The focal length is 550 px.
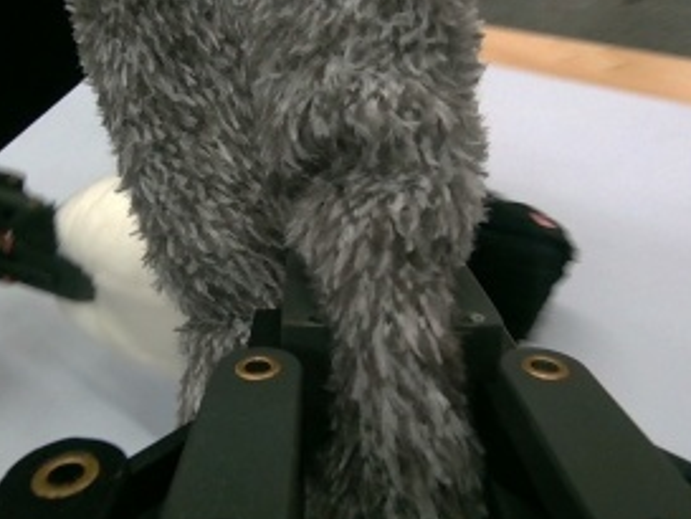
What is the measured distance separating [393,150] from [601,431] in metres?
0.046

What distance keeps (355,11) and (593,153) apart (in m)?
0.312

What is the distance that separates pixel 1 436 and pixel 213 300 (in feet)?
1.013

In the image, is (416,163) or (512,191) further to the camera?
(512,191)

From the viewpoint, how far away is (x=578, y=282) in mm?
304

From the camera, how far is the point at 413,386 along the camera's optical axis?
2.97 inches

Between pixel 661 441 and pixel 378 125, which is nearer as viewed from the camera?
pixel 378 125

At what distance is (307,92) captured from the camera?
0.280 feet

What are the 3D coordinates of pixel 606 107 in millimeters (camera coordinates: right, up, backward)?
(173, 101, -370)

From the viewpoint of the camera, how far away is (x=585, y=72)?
16.54 inches

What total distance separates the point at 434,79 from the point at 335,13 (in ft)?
0.060

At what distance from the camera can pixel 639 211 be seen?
0.320 meters

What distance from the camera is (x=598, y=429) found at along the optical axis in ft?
0.206

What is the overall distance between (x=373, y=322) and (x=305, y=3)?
0.051m

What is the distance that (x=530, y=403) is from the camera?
0.067 meters

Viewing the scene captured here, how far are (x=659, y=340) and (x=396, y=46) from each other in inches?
10.00

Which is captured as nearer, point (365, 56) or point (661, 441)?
point (365, 56)

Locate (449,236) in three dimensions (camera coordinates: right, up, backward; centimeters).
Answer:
(1.5, 0.3, -8.2)

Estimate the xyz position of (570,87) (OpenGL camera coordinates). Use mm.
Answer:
(157, 121, -388)

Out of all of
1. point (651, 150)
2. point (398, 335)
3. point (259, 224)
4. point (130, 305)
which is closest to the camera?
point (398, 335)

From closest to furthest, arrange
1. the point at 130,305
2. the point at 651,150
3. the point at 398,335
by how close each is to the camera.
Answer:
the point at 398,335 → the point at 130,305 → the point at 651,150

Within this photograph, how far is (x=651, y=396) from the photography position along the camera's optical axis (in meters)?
0.263

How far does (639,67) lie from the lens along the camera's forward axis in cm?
41.3
